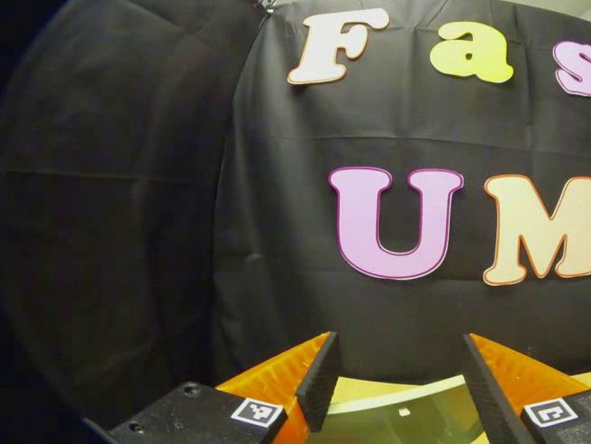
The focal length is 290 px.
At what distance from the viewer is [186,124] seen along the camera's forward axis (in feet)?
1.882

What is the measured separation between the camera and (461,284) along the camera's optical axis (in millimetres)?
546

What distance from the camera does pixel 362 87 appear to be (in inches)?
23.33

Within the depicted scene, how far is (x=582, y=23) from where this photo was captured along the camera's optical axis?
0.298 m

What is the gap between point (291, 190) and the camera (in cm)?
68.8

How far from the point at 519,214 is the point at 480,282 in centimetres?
20.1

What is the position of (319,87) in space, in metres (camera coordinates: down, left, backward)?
(-0.373, -0.034, -0.636)

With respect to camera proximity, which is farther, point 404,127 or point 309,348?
point 404,127

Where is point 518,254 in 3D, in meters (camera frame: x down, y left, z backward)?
(0.090, -0.484, -0.485)

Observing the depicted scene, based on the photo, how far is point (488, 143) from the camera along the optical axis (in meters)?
0.496

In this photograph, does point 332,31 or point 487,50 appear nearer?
point 487,50

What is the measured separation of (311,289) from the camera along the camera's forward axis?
699 mm

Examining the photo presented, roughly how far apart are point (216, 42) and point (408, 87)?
0.496 metres

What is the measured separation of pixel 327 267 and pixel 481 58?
2.307ft

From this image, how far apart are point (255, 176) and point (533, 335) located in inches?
33.34

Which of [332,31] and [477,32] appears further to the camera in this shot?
[332,31]

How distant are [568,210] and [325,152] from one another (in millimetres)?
604

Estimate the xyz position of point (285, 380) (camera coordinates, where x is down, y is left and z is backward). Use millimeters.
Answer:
(74, 11, -104)

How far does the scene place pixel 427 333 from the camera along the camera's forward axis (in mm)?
586

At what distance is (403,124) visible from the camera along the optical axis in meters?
0.566

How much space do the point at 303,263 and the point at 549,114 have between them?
2.439 ft
